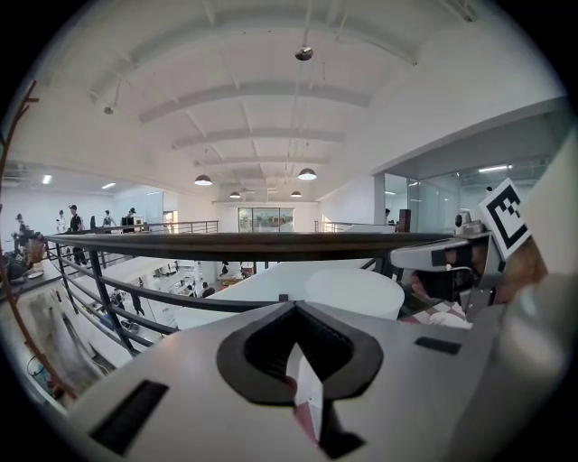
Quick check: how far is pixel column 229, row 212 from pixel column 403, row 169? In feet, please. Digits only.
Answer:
20.3
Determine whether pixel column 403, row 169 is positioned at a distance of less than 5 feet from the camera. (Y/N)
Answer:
N.
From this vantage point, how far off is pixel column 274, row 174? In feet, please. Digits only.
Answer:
18.6
